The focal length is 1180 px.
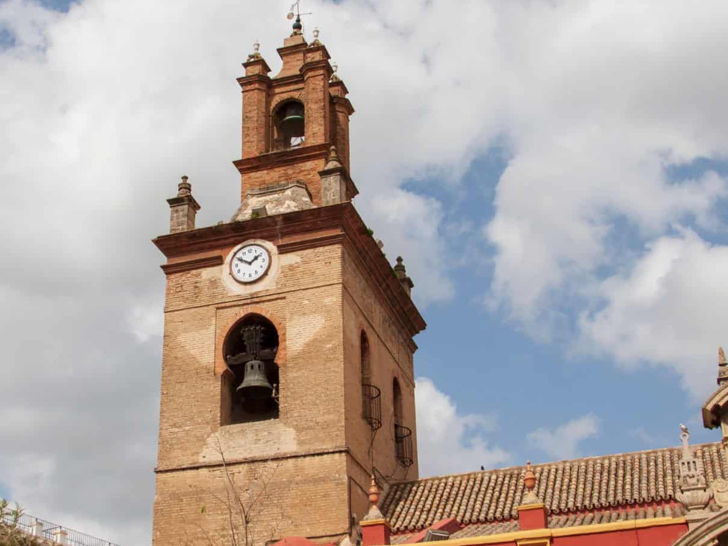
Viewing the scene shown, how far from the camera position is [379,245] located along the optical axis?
28.0m

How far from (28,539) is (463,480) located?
361 inches

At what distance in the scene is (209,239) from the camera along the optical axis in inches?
1055

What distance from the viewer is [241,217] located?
90.6 ft

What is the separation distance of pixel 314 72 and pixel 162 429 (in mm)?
9587

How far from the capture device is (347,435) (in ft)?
79.1

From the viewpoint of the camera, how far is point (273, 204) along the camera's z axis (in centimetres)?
2746

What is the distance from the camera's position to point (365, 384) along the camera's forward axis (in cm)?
2665

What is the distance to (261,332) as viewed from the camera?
2601 cm

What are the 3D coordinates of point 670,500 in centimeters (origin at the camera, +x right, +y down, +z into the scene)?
(544, 405, 2139)

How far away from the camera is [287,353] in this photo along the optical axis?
2525 cm

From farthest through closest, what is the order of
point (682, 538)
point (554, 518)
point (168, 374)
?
point (168, 374), point (554, 518), point (682, 538)

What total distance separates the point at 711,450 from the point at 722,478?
2.14 m

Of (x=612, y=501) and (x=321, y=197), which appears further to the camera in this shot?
(x=321, y=197)

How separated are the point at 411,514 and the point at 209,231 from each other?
788cm

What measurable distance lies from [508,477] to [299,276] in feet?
20.3

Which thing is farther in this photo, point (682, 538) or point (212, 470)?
point (212, 470)

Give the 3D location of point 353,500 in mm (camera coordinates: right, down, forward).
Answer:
(-212, 4613, 23952)

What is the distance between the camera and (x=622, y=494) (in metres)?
22.0

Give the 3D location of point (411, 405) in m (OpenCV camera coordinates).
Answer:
(1.21, 3.39, 30.37)

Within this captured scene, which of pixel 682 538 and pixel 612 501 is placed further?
pixel 612 501

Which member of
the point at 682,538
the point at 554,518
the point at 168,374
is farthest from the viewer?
the point at 168,374

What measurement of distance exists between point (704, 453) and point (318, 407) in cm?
758
